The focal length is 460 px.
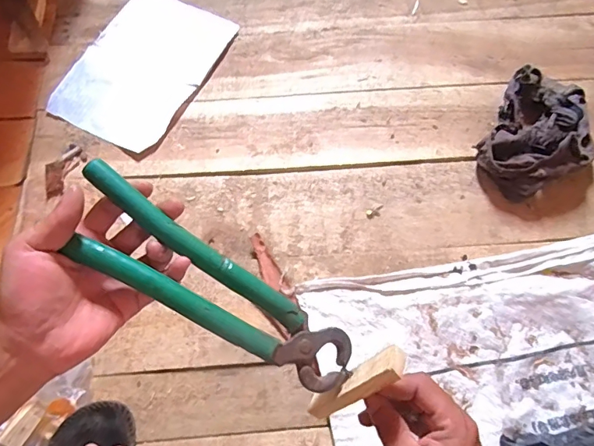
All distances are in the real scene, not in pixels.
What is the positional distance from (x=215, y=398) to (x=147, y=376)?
0.089 m

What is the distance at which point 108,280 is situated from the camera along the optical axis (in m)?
0.356

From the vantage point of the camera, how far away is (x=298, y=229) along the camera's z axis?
65.2 cm

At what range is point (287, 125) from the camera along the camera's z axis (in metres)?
0.713

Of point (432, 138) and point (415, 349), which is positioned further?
point (432, 138)

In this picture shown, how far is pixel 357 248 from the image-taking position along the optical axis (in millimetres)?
639

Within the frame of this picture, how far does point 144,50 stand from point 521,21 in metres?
0.635

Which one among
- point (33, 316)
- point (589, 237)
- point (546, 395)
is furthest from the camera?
point (589, 237)

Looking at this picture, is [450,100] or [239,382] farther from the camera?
[450,100]

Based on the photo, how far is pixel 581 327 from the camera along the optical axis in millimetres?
600

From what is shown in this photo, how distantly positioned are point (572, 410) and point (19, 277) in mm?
602

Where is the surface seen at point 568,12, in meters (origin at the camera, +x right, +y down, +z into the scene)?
(0.468, -0.362, 0.794)

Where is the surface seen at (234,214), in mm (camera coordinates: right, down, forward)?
(-90, -12, 660)

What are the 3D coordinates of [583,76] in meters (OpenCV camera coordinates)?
(0.468, -0.240, 0.753)

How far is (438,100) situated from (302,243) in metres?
0.324

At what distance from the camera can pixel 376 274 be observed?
61.1 centimetres

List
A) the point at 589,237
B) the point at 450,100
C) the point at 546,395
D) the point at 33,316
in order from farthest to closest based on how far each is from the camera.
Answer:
the point at 450,100, the point at 589,237, the point at 546,395, the point at 33,316

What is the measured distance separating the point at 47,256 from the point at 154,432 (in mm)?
327

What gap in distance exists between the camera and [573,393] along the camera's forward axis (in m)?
0.568

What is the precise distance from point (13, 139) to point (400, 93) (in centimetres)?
59.8

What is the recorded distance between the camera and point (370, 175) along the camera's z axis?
68.5 cm

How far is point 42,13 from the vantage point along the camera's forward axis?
0.792 m
